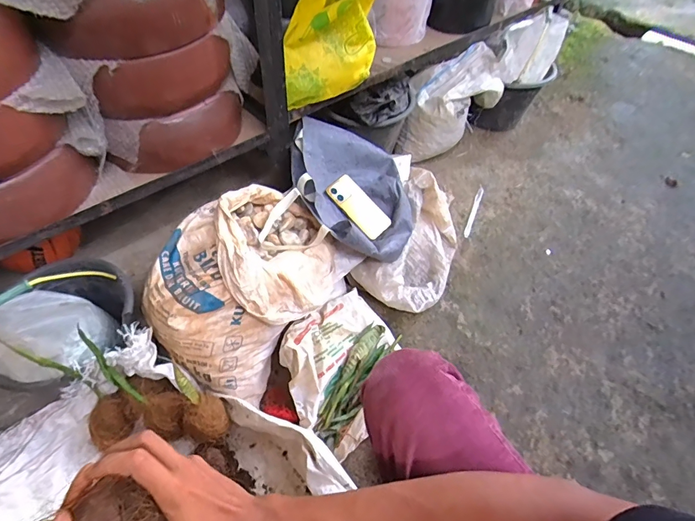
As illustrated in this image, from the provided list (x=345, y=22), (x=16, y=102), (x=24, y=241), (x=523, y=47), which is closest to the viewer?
(x=16, y=102)

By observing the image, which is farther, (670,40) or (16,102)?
(670,40)

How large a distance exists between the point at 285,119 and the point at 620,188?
3.266ft

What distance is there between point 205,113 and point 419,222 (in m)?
0.567

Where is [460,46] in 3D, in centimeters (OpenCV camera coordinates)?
(32.1, -62.0, 120.9)

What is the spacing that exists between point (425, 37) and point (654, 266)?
0.850 metres

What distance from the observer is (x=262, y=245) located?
2.805 feet

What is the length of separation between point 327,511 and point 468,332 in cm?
70.5

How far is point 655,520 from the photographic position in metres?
0.274

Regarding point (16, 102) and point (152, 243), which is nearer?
point (16, 102)

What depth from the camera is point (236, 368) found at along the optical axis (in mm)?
804

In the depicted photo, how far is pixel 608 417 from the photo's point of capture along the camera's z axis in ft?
2.850

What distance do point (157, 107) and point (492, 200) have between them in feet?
3.022

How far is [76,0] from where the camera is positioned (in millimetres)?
569

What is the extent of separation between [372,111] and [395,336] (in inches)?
22.84

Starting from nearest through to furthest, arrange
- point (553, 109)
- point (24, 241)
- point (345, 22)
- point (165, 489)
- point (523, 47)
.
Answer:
point (165, 489), point (24, 241), point (345, 22), point (523, 47), point (553, 109)

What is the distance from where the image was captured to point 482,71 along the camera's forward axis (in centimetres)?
116.5

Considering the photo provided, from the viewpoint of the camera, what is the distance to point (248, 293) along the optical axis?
2.412 feet

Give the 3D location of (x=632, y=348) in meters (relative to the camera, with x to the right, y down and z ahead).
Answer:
(0.626, 0.196, 0.953)

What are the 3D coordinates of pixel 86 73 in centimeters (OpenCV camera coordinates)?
(-43.6, -31.2, 64.9)

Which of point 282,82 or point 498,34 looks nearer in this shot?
point 282,82

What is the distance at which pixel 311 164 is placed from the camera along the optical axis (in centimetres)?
93.5

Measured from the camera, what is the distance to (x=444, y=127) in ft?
4.039
